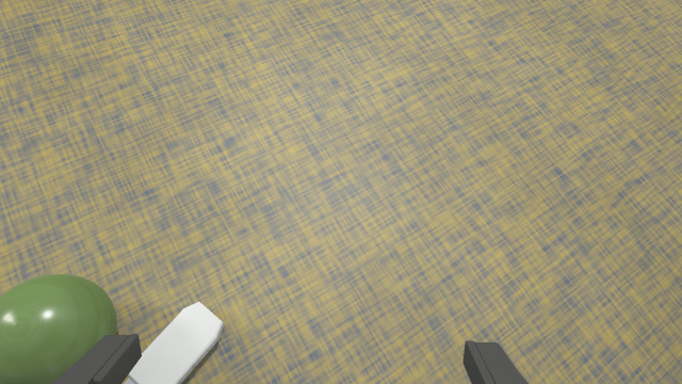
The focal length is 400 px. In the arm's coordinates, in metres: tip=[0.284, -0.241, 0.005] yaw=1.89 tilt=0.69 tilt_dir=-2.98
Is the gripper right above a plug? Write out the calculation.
Plug: pixel (178, 348)
Spot straight below the gripper: (294, 352)
Gap right in the picture ~ -0.047 m
Gap up in the picture ~ 0.001 m
Picture right, in the arm's axes = (cos(yaw), sin(yaw)) = (cos(1.89), sin(1.89)) = (-0.314, 0.949)
Picture up, in the arm's axes = (-sin(yaw), cos(yaw)) = (-0.949, -0.314)
Move = gap right * picture right + gap up * picture up = -0.047 * (-0.314, 0.949) + 0.001 * (-0.949, -0.314) = (0.014, -0.045) m
Goal = tip + move = (0.284, -0.241) + (0.014, -0.045) = (0.298, -0.286) m
Distance to move = sqrt(0.014**2 + (-0.045)**2) = 0.047 m
Lined up (within 0.02 m)? 0.047 >= 0.02, so no
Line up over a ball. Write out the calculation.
Ball: pixel (50, 326)
Spot straight below the gripper: (294, 352)
Gap right in the picture ~ -0.083 m
Gap up in the picture ~ 0.005 m
Picture right, in the arm's axes = (cos(yaw), sin(yaw)) = (cos(1.89), sin(1.89)) = (-0.314, 0.949)
Picture up, in the arm's axes = (-sin(yaw), cos(yaw)) = (-0.949, -0.314)
Move = gap right * picture right + gap up * picture up = -0.083 * (-0.314, 0.949) + 0.005 * (-0.949, -0.314) = (0.021, -0.080) m
Goal = tip + move = (0.284, -0.241) + (0.021, -0.080) = (0.305, -0.321) m
Distance to move = sqrt(0.021**2 + (-0.080)**2) = 0.083 m
Lined up before moving (within 0.02 m)? 0.083 >= 0.02, so no
